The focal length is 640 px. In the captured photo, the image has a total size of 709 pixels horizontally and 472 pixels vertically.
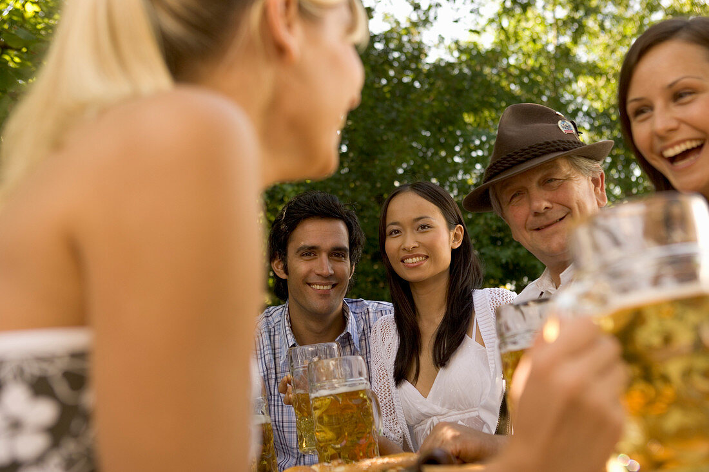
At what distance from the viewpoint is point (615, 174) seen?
11664mm

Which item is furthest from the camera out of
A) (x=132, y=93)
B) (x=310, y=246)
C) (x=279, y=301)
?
(x=279, y=301)

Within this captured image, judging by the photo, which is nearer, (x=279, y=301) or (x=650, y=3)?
(x=279, y=301)

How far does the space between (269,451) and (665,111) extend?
6.65 ft

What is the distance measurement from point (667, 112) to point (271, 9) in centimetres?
161

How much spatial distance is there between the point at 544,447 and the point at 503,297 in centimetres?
360

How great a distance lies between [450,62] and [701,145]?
313 inches

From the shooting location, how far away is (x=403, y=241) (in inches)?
177

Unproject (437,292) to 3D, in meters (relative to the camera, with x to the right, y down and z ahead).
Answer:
(0.57, 0.39, 4.45)

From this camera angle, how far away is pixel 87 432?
0.91 meters

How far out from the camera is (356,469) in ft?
5.77

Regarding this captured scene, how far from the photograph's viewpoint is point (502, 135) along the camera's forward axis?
11.3ft

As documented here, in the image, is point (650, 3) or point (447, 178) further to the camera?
point (650, 3)

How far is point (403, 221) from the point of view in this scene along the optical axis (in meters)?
4.57

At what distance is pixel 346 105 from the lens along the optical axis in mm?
1201

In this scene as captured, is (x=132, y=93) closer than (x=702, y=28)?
Yes

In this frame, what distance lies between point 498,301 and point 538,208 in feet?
3.15

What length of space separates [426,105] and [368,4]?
1647 mm

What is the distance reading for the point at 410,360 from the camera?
4.11 m

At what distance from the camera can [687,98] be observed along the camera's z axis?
2115 mm

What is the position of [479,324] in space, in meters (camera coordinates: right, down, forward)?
(0.79, 0.56, 4.07)

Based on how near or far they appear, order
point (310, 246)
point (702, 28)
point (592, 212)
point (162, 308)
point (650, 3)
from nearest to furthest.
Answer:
point (162, 308) < point (702, 28) < point (592, 212) < point (310, 246) < point (650, 3)

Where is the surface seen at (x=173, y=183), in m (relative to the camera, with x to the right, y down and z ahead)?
(-0.21, -0.06, 0.76)
